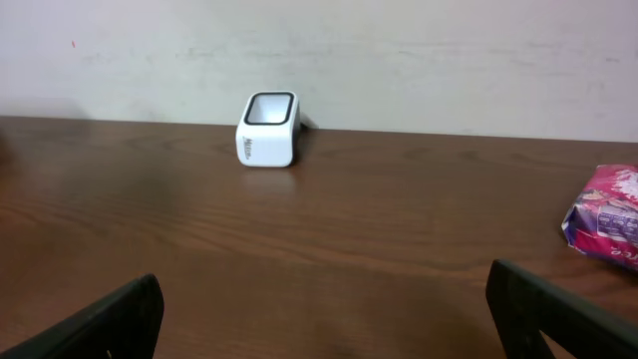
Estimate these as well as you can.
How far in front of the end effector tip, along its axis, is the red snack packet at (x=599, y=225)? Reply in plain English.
The forward distance from the fingertips along the gripper's axis to the red snack packet at (x=599, y=225) is 0.186 m.
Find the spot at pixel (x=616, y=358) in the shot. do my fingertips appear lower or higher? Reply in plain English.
The fingertips are higher in the shot.
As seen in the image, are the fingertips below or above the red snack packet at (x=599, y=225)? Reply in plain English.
The fingertips appear below the red snack packet at (x=599, y=225) in the image.
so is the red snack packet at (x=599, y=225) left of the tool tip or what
No
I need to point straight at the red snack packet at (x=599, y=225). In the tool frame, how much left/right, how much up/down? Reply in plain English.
The sideways and vertical offset from the gripper's axis to the red snack packet at (x=599, y=225) is 0.266 m to the right and 0.095 m down.
